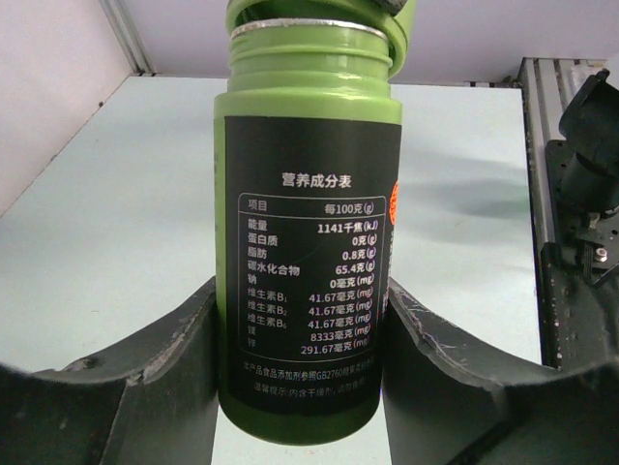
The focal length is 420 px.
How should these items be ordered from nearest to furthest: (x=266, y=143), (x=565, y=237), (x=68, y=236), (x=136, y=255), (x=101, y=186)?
1. (x=266, y=143)
2. (x=565, y=237)
3. (x=136, y=255)
4. (x=68, y=236)
5. (x=101, y=186)

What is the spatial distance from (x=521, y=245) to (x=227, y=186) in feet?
1.457

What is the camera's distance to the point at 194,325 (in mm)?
98

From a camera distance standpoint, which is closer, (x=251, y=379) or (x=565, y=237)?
(x=251, y=379)

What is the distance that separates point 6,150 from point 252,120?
0.683 m

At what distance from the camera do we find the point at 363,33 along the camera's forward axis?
92mm

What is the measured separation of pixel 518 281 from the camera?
1.422 feet

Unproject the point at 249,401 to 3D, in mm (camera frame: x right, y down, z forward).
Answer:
(-15, 43, 106)

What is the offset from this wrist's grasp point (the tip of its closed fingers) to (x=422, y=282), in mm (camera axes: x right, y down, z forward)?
(121, 34, 294)

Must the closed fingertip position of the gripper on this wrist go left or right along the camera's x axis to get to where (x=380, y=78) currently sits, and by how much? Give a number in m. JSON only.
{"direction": "right", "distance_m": 0.018}

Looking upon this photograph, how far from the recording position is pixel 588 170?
424 millimetres

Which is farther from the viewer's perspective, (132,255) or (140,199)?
(140,199)

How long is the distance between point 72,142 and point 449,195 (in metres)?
0.603

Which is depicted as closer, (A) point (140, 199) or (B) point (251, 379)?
(B) point (251, 379)

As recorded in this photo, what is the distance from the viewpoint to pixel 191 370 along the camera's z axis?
89 mm

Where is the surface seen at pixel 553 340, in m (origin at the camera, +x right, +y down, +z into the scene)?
(0.230, 0.101, 0.388)

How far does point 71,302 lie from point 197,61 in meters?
0.564

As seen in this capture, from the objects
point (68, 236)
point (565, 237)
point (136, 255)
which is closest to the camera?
point (565, 237)

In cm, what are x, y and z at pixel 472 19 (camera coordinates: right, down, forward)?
(25.8, -33.6, 65.4)

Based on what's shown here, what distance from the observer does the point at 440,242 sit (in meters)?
0.474

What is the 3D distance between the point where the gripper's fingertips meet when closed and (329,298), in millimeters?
52

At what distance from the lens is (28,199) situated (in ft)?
2.002

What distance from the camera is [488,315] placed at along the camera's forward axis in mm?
412

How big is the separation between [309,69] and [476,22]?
0.692m

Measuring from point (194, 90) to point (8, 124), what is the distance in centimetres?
29.1

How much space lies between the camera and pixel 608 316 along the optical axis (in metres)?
0.391

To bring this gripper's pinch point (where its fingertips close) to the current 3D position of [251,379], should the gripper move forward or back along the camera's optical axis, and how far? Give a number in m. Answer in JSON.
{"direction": "back", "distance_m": 0.045}
